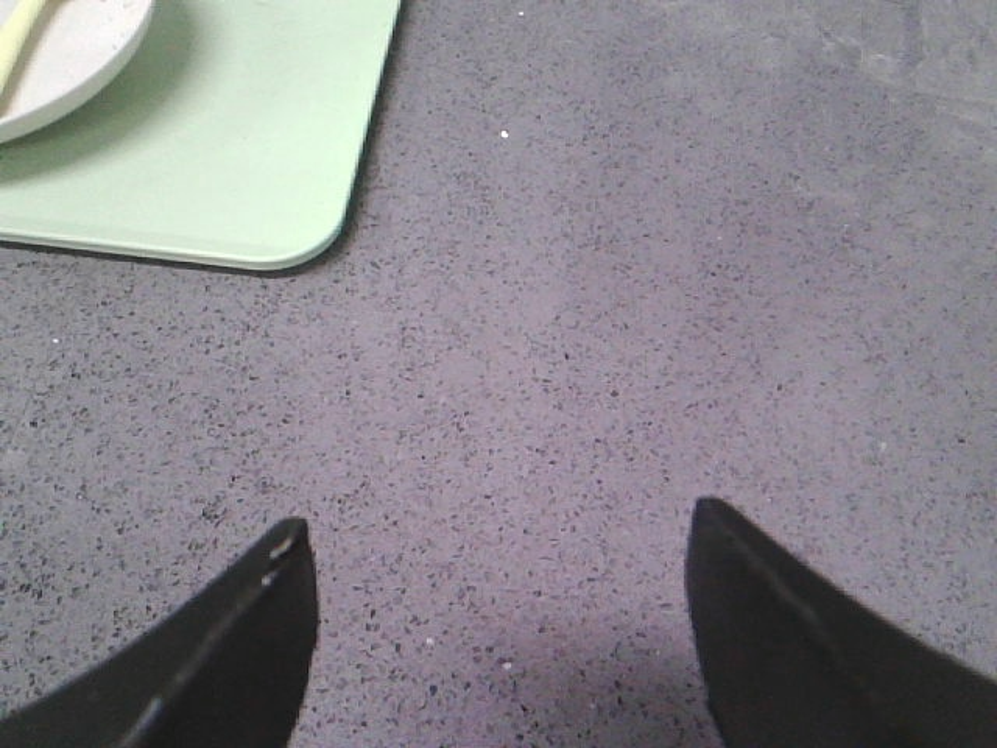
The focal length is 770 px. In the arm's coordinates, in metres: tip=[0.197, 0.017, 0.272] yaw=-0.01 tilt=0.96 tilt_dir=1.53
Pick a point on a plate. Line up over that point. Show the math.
Plate: pixel (81, 42)
Going straight down, the gripper lands at: (495, 740)
Gap right in the image ≈ -0.212 m
Gap up in the image ≈ 0.324 m
Image right, in the arm's axes = (cos(yaw), sin(yaw)) = (cos(-0.01), sin(-0.01)) = (1.000, -0.010)
Image up, in the arm's axes = (-sin(yaw), cos(yaw)) = (0.010, 1.000)
Move = gap right × image right + gap up × image up = -0.212 × (1.000, -0.010) + 0.324 × (0.010, 1.000) = (-0.209, 0.326) m
New position = tip + move = (0.197, 0.017) + (-0.209, 0.326) = (-0.012, 0.343) m
Distance to move = √((-0.209)² + 0.326²) = 0.387 m
Lined up before moving (within 0.02 m)? 0.387 ≥ 0.02, so no
